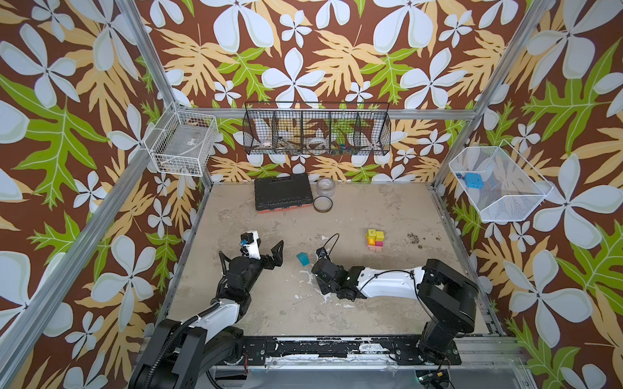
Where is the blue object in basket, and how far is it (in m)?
(474, 180), 0.874 m
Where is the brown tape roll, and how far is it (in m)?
(323, 204), 1.142 m
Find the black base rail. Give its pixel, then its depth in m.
(405, 349), 0.758 m
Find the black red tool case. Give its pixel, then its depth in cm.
(276, 193), 113.0 cm
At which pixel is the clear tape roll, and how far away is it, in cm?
(325, 186), 121.2 cm
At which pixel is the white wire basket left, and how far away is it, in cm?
(181, 143), 86.6 cm
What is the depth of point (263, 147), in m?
0.970
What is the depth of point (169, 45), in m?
0.782
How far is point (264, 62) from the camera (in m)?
0.810
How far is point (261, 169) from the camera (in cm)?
120.7
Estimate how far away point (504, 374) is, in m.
0.738
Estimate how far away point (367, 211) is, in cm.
111.8
